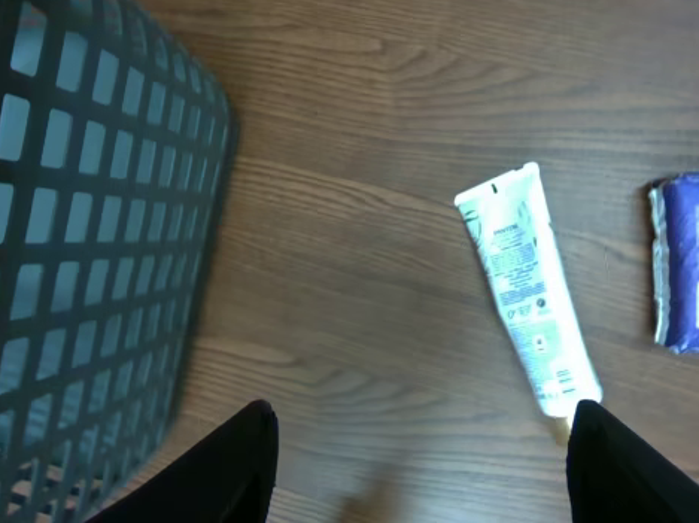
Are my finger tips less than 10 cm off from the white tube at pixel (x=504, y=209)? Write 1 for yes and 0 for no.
0
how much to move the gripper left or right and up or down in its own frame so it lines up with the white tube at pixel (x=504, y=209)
right: 7.0 cm, down: 6.2 cm
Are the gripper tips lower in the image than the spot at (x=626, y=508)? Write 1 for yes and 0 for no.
0
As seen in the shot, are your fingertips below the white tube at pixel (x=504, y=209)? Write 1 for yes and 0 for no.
1
